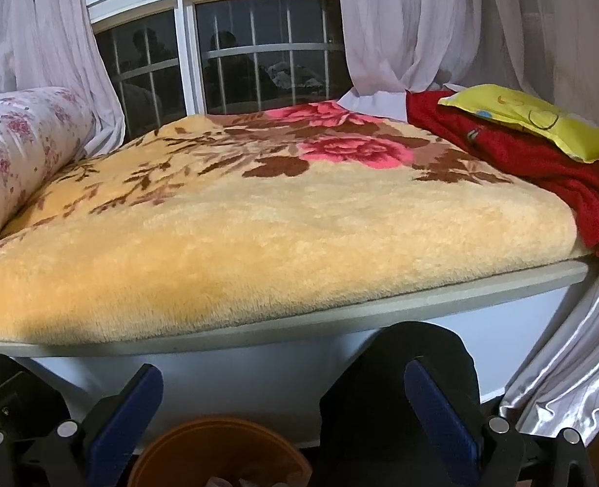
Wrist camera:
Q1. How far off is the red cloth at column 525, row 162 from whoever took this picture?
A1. 16.0 in

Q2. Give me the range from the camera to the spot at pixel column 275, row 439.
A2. 12.4 in

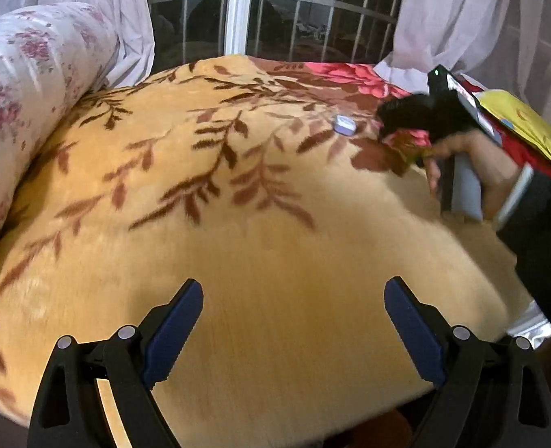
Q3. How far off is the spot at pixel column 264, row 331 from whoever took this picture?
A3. 5.5 in

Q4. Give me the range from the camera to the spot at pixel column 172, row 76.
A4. 18.3 in

